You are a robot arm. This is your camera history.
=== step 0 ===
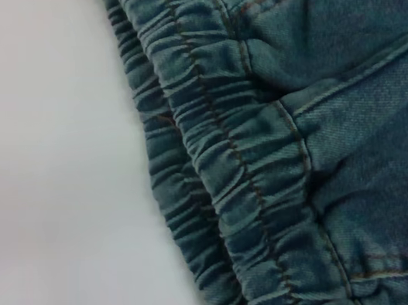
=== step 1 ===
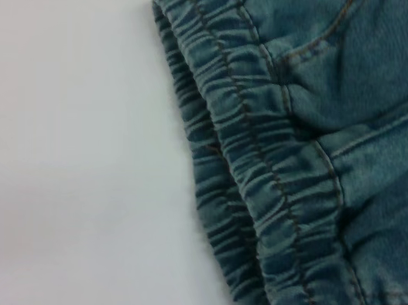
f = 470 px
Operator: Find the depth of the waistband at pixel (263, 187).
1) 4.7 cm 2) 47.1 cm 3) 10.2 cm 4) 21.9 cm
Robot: 4) 21.9 cm
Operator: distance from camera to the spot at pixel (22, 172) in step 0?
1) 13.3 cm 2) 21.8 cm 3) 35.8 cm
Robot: 2) 21.8 cm
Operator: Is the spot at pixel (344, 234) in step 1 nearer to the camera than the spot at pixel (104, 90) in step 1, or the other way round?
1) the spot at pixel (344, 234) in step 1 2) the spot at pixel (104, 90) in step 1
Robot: 1) the spot at pixel (344, 234) in step 1
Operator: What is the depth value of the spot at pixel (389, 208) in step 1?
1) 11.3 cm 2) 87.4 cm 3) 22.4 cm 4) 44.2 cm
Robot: 3) 22.4 cm
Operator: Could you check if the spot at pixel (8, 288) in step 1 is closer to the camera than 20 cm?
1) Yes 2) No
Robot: 2) No
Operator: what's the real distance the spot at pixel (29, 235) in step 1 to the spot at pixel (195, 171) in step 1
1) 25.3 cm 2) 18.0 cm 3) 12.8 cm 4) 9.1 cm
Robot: 4) 9.1 cm
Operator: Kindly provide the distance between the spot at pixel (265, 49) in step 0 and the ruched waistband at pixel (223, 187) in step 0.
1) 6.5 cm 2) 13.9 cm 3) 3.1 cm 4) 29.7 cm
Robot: 1) 6.5 cm
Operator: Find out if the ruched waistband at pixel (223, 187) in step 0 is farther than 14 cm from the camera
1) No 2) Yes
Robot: 2) Yes
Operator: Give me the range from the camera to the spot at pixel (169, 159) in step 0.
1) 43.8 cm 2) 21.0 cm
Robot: 2) 21.0 cm
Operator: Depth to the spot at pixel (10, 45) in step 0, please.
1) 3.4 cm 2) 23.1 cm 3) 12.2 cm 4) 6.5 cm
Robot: 2) 23.1 cm
